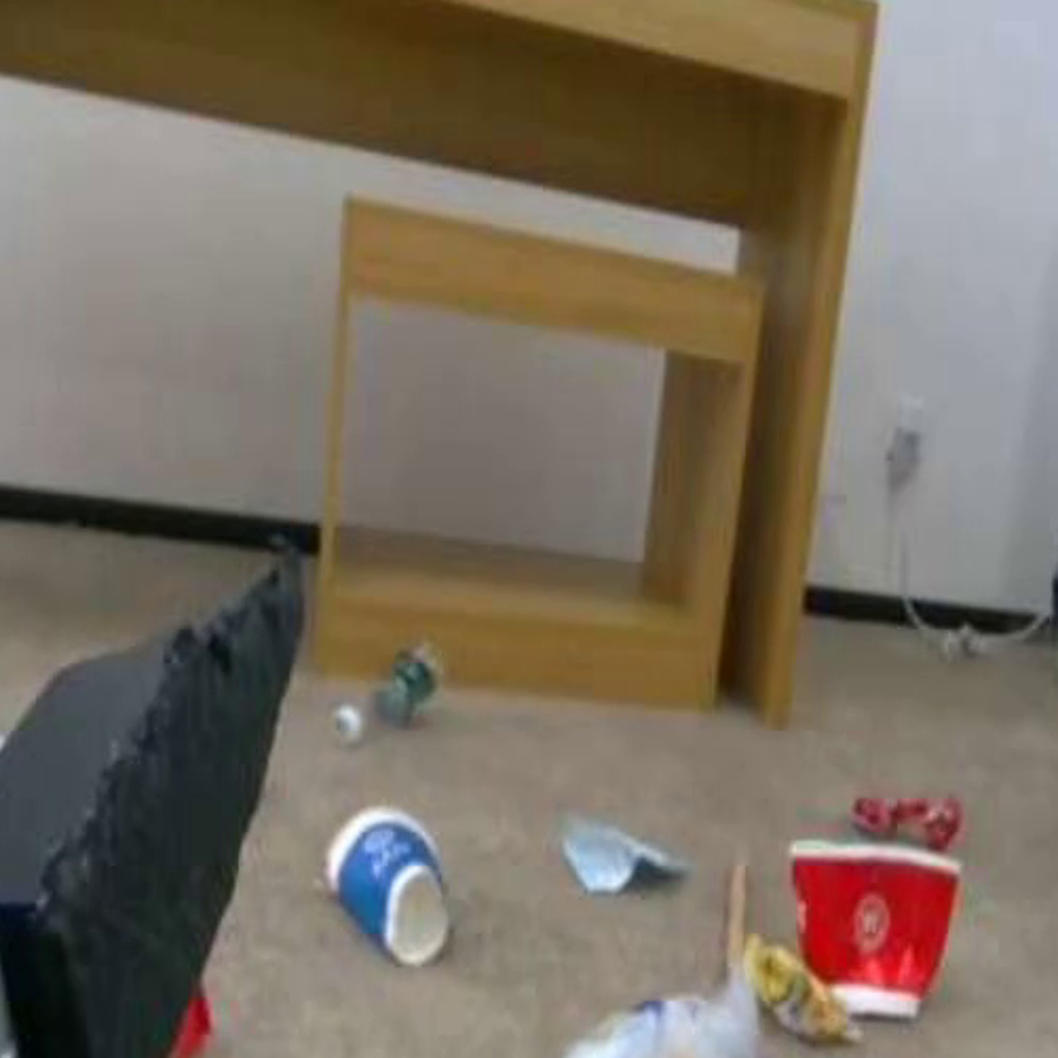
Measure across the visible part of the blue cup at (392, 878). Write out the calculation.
Physical size ≈ 12.7 cm
Edges: (348, 820), (442, 945)
Apparent size = √((442 − 348)² + (945 − 820)²) = 156 px
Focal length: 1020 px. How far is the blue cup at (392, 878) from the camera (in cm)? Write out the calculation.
Distance = focal length × physical size / apparent size = 1020 × 12.7 / 156 = 83.0 cm
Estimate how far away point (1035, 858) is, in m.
1.246
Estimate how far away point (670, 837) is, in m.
1.134
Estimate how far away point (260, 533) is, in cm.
192.4
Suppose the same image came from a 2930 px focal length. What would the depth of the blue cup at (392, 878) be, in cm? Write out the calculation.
Distance = focal length × physical size / apparent size = 2930 × 12.7 / 156 = 238.5 cm
